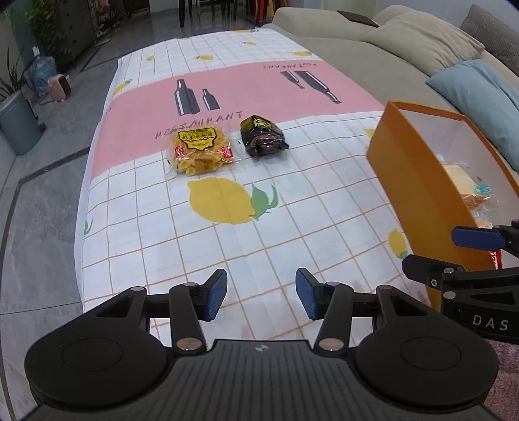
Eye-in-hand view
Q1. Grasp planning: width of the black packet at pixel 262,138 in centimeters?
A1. 6

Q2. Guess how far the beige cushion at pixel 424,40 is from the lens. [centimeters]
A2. 60

